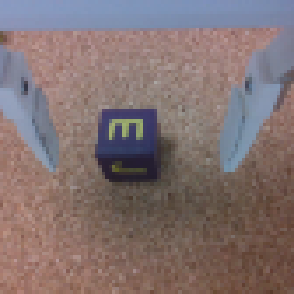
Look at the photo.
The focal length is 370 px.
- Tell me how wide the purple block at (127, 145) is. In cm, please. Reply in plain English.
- For the purple block at (127, 145), the width is 3.5 centimeters.
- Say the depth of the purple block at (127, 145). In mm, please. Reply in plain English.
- The distance from the camera to the purple block at (127, 145) is 215 millimeters.
